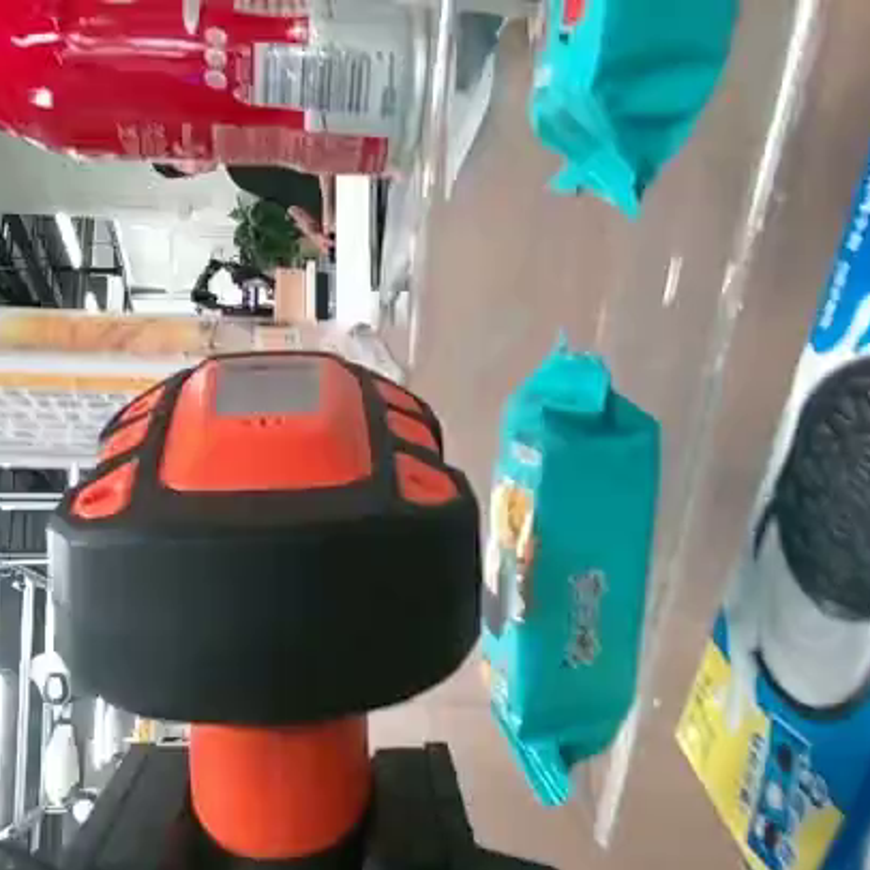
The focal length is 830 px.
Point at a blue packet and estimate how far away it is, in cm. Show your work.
Location: (577, 476)
Edge pixels: (540, 801), (588, 355)
Apparent size = sqrt((588 - 540)^2 + (801 - 355)^2) = 449 px
Actual size ≈ 12.4 cm
Distance from the camera = focal length * actual size / apparent size = 830 * 12.4 / 449 = 22.9 cm
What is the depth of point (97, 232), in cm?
592.7
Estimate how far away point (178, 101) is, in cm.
24.7
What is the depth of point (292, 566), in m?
0.088
